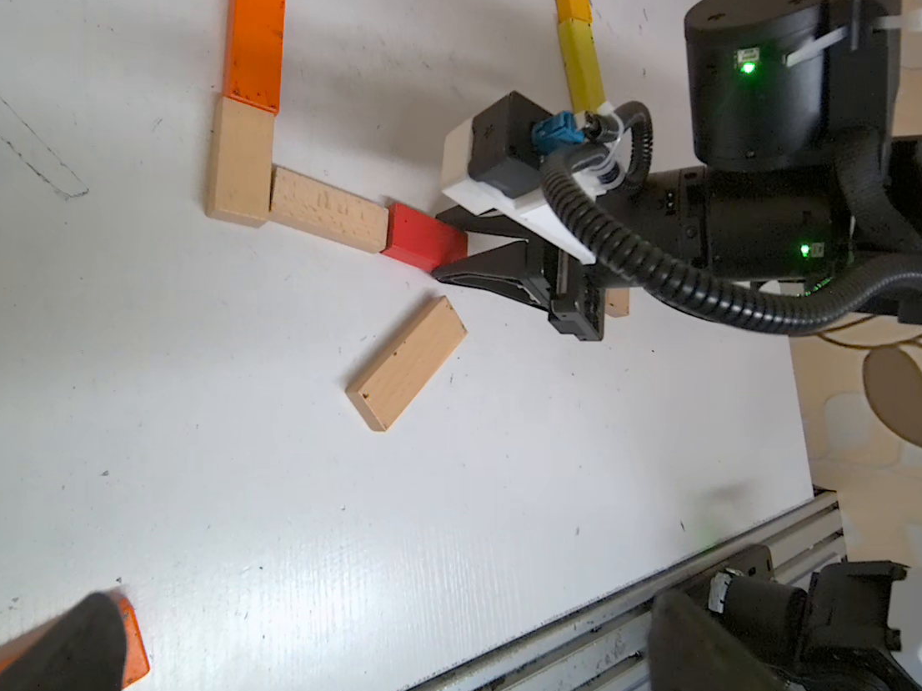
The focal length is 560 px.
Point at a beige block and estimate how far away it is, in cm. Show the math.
Location: (409, 360)
Endpoints: (361, 415), (454, 311)
Span in the image = sqrt((454 - 361)^2 + (415 - 311)^2) = 140 px
Actual span: about 8.8 cm
Depth = focal length * actual span / span in the image = 560 * 8.8 / 140 = 35.2 cm
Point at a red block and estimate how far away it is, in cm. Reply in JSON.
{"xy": [426, 242], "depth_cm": 35.1}
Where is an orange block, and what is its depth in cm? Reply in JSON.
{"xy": [253, 65], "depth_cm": 30.2}
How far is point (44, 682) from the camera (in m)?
0.074
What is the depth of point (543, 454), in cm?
40.2
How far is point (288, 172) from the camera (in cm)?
30.6
